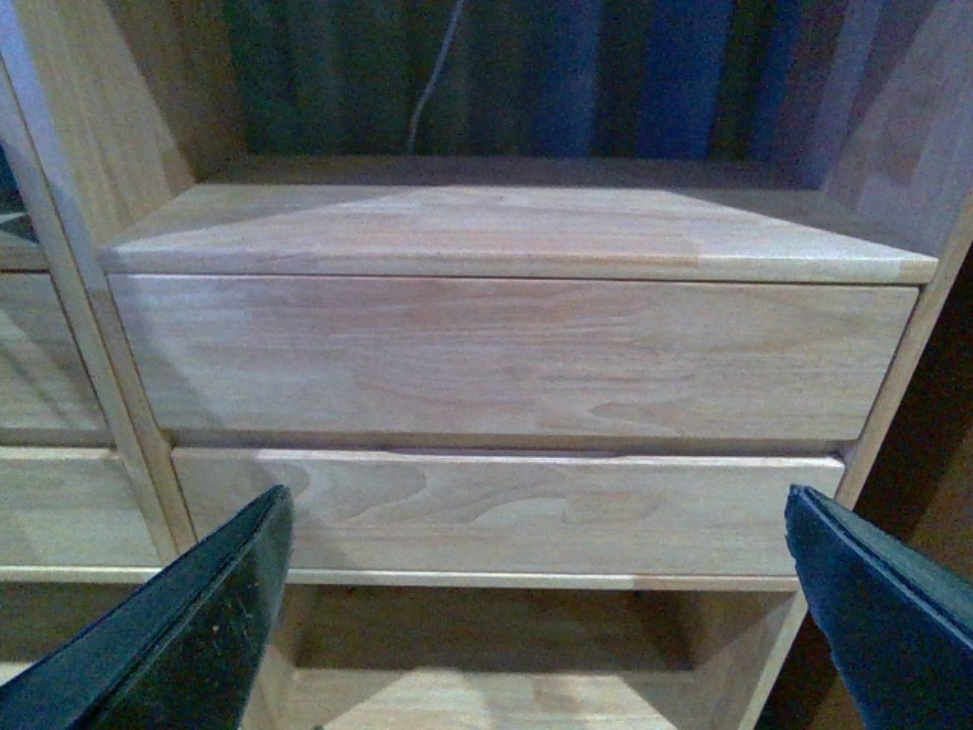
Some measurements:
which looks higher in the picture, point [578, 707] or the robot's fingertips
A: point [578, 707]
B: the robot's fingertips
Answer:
B: the robot's fingertips
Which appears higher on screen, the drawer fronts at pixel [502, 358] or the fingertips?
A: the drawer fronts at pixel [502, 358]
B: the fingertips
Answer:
A: the drawer fronts at pixel [502, 358]
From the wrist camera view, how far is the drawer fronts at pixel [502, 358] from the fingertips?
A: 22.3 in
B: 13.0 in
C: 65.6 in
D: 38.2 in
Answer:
B: 13.0 in
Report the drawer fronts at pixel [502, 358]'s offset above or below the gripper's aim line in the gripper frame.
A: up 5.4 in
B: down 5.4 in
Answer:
B: down 5.4 in
